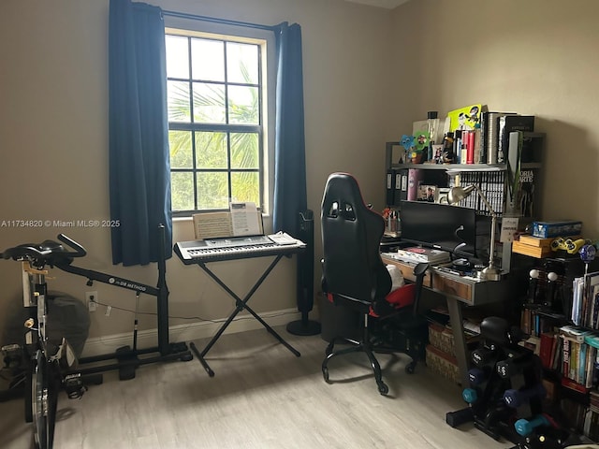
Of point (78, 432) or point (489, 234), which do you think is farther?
point (489, 234)

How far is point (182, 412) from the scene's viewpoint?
2525mm

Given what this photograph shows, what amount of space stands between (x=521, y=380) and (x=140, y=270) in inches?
99.7

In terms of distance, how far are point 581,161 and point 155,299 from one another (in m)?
2.86

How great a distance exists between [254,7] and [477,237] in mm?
2290

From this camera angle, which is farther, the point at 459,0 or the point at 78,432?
the point at 459,0

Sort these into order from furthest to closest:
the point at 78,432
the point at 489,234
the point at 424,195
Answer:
the point at 424,195
the point at 489,234
the point at 78,432

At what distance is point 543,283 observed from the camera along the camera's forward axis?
2.47m

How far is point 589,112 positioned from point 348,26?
2.02m

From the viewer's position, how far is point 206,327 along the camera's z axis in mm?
3547

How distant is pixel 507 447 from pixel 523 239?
103 cm

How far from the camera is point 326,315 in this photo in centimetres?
343

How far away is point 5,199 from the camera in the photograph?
9.47ft

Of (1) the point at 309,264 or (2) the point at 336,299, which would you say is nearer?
(2) the point at 336,299

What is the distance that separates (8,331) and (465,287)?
106 inches

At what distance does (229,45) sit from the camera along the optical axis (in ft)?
11.6

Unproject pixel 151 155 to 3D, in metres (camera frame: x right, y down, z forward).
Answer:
(-1.00, -0.46, 3.11)

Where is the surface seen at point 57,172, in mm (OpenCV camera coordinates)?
(-1561, -335, 2982)

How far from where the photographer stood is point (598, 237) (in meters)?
2.41

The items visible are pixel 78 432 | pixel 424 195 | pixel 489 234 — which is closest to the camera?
pixel 78 432

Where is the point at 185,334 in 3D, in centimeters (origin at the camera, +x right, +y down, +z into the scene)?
(-86, 83, 349)

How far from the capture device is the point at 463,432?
2.33 metres

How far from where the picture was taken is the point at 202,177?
139 inches
